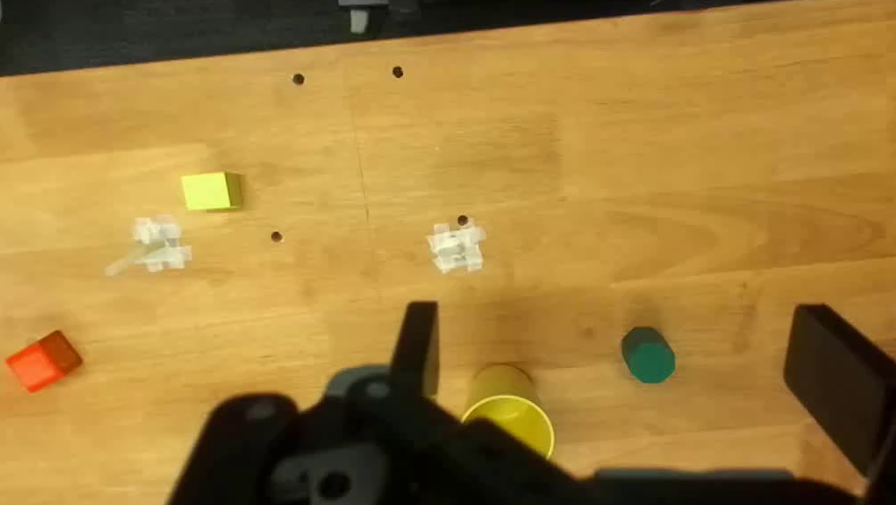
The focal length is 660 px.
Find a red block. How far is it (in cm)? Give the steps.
Position in the image: (46, 359)
Edge pixels: (33, 343), (55, 380)
Apparent size = √((55 − 33)² + (380 − 343)²) = 43 px
Actual size ≈ 3.6 cm
Distance = focal length × actual size / apparent size = 660 × 3.6 / 43 = 55.3 cm
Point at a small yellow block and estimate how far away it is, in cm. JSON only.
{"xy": [213, 193], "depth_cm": 52.0}
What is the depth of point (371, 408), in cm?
11.0
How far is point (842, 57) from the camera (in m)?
0.527
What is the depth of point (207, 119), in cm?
53.5
